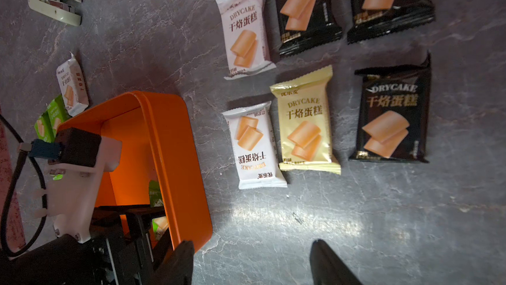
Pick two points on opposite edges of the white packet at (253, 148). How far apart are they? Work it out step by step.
Real size ≈ 4.5 cm
Edges: (233, 153), (275, 144)
Apparent size = √((275 − 233)² + (153 − 144)²) = 43 px
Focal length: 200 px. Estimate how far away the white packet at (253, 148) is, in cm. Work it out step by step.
Distance from the camera = focal length × real size / apparent size = 200 × 4.5 / 43 = 20.9 cm
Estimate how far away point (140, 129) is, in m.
0.28
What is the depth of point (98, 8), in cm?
29.5
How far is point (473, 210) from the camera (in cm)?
14.7
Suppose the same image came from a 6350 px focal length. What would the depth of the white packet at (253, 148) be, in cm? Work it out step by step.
Distance from the camera = focal length × real size / apparent size = 6350 × 4.5 / 43 = 664.5 cm
